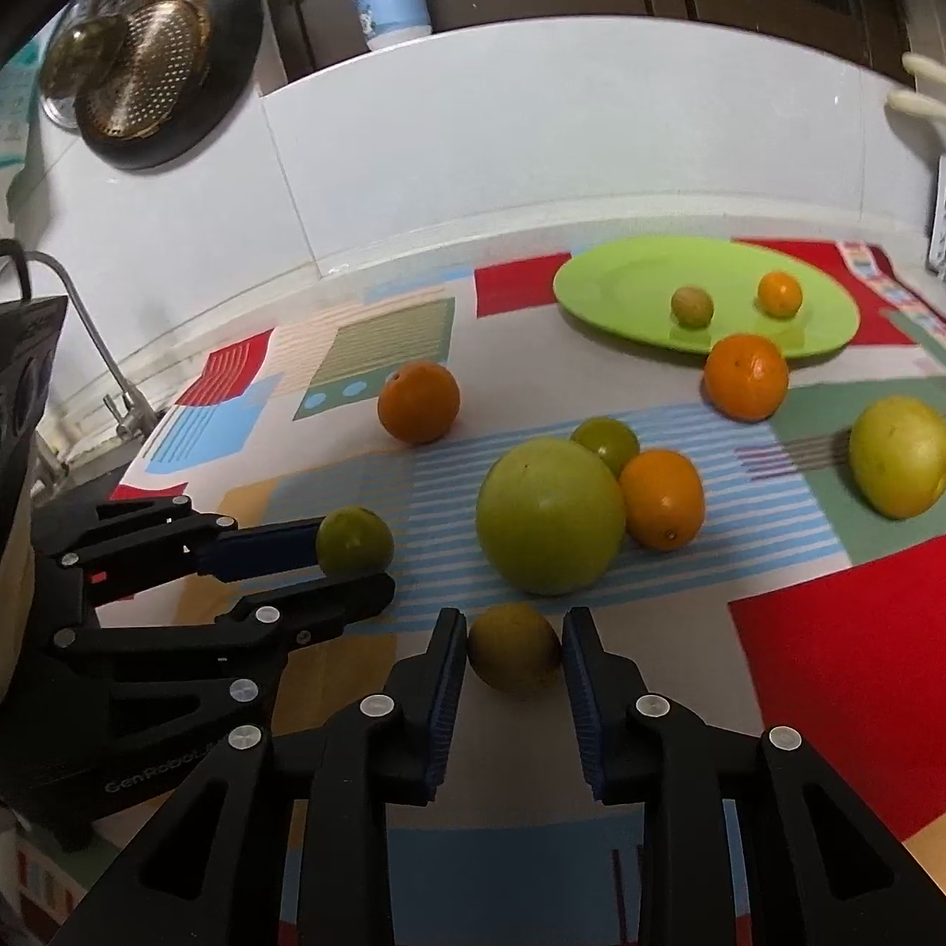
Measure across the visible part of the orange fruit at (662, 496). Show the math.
Actual span ≈ 3.4 cm
Edge pixels: (654, 449), (672, 549)
Apparent span = √((672 - 654)² + (549 - 449)²) = 102 px
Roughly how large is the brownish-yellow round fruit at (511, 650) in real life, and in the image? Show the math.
Actual span ≈ 2.4 cm
Edge pixels: (475, 671), (552, 628)
Apparent span = √((552 - 475)² + (671 - 628)²) = 88 px
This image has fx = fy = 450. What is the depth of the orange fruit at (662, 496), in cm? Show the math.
Depth = focal length × actual span / apparent span = 450 × 3.4 / 102 = 15.0 cm
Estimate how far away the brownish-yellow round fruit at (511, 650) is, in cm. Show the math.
Depth = focal length × actual span / apparent span = 450 × 2.4 / 88 = 12.3 cm
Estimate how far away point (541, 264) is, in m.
0.345
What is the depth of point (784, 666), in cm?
11.4
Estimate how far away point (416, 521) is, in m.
0.182
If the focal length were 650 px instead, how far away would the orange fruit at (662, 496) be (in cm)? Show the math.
Depth = focal length × actual span / apparent span = 650 × 3.4 / 102 = 21.7 cm
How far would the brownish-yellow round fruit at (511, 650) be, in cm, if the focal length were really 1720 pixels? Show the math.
Depth = focal length × actual span / apparent span = 1720 × 2.4 / 88 = 46.9 cm
